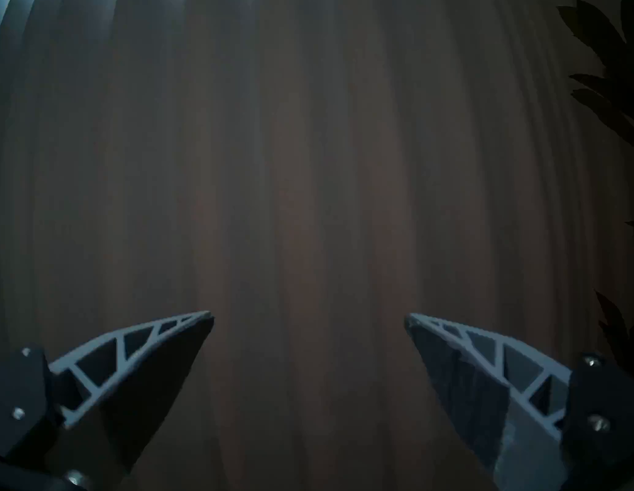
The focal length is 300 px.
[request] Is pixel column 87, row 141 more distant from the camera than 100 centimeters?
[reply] No
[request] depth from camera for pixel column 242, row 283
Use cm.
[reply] 73.2 centimeters
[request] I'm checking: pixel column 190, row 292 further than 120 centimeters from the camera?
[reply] No
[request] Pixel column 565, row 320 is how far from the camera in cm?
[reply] 73.2 centimeters
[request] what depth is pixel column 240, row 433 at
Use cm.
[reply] 73.7 centimeters
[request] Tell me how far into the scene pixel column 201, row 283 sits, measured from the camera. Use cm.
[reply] 72.8 centimeters
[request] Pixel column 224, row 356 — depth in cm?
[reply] 73.3 centimeters
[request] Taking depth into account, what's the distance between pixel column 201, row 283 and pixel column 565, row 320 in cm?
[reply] 97.7 centimeters
